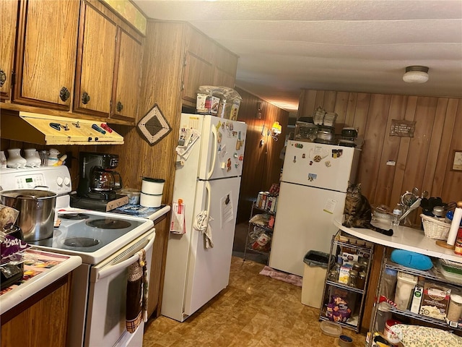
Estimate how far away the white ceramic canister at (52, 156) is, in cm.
204.1
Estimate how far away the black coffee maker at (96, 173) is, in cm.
223.4
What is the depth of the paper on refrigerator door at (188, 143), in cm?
248.2
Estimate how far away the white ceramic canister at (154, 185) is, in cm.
239.5
